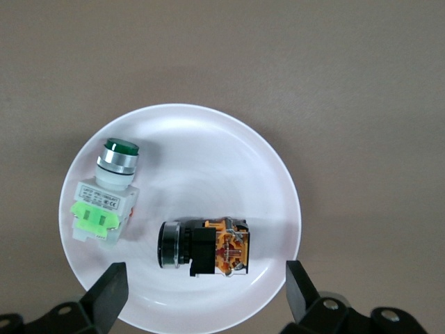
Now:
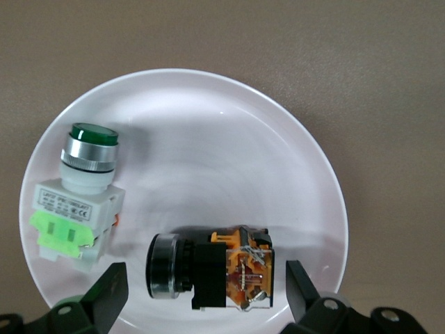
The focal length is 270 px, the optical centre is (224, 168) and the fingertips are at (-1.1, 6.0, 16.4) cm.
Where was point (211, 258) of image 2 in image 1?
[205, 238]
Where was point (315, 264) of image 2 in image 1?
[278, 243]
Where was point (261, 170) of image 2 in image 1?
[242, 176]
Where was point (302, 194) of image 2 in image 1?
[271, 194]
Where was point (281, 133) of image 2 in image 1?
[257, 151]
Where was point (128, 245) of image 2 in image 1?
[138, 232]
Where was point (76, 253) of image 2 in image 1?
[104, 234]
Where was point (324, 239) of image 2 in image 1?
[285, 226]
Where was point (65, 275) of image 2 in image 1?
[90, 253]
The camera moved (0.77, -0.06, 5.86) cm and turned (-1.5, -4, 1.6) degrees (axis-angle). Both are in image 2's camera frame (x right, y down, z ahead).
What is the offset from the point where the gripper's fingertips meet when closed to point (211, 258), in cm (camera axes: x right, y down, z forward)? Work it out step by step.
In image 1: (205, 238)
Lens distortion: small
Without the rotation = (205, 238) rotated by (1.5, 4, -1.6) degrees = (226, 231)
Shift in y = 231 - 258 = -27 px
Pixels from centre = 231 - 168 = 63 px
Depth = (focal length * move down - pixels from centre * move ahead) / shift = (270 * (-0.06) - 63 * 5.86) / (-27) = (-16.2 - 369.18) / (-27) = -385.38 / (-27) = 14.3 cm
Right of the camera = (x - centre x) * depth / focal length = (211 - 224) * 14.3 / 270 = -0.7 cm
Down from the camera = (y - centre y) * depth / focal length = (258 - 168) * 14.3 / 270 = 4.8 cm
Offset = (right, down, depth) - fingertips = (-0.7, 4.8, 14.3) - (-1.1, 6.0, 16.4) = (0.4, -1.2, -2.1) cm
Is that point where the fingertips would close? maybe
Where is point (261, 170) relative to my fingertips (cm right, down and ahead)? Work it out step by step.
In image 1: (242, 176)
Lens distortion: small
Without the rotation = (242, 176) rotated by (1.5, 4, -1.6) degrees = (261, 168)
Shift in y = 168 - 170 = -2 px, too small to triangulate
Depth by eye ~ 15.4 cm
Right of the camera = (x - centre x) * depth / focal length = (261 - 224) * 15.4 / 270 = 2.1 cm
Down from the camera = (y - centre y) * depth / focal length = (170 - 168) * 15.4 / 270 = 0.1 cm
Offset = (right, down, depth) - fingertips = (2.1, 0.1, 15.4) - (-1.1, 6.0, 16.4) = (3.2, -5.9, -1.0) cm
Is that point where the fingertips would close? no
